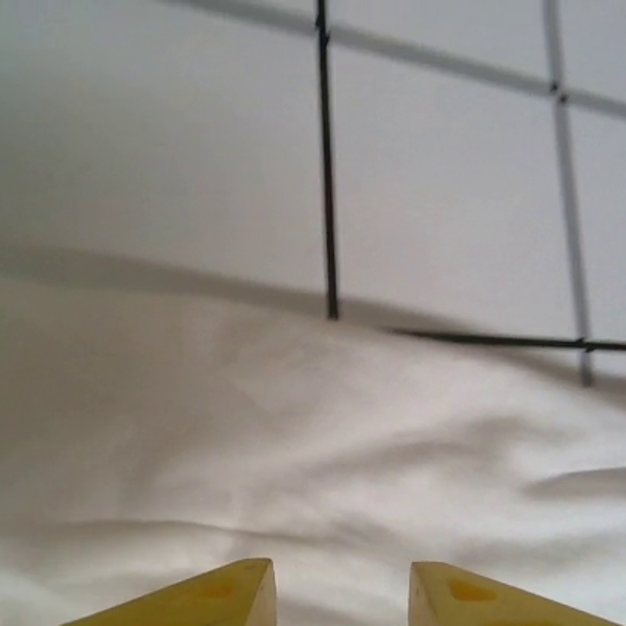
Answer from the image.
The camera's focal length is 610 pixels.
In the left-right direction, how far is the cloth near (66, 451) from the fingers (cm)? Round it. 7 cm left.
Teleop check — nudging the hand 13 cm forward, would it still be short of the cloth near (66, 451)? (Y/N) N
